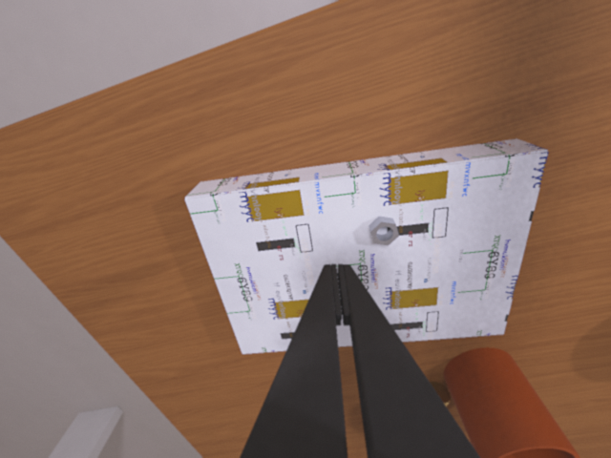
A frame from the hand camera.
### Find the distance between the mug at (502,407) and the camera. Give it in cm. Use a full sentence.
The mug at (502,407) lies at roughly 24.0 centimeters from the camera.

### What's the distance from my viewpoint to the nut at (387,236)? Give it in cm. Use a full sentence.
The range from the camera to the nut at (387,236) is 19.1 centimeters.

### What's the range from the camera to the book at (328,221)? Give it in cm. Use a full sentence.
Seen from the camera, the book at (328,221) lies at a depth of 19.2 centimeters.

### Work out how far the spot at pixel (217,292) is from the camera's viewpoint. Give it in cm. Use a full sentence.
The image puts the spot at pixel (217,292) at a depth of 26.3 centimeters.

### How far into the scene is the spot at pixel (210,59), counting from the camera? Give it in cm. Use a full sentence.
The camera sees the spot at pixel (210,59) at a depth of 17.5 centimeters.

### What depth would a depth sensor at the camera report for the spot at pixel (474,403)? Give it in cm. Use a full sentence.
From the viewpoint of this photo, the spot at pixel (474,403) is 25.7 centimeters away.

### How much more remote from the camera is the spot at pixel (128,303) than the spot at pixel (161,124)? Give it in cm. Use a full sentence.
The front-to-back separation from the spot at pixel (161,124) back to the spot at pixel (128,303) is 7.8 centimeters.

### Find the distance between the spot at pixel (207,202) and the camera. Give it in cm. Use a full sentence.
From the lens, the spot at pixel (207,202) is about 18.7 centimeters away.

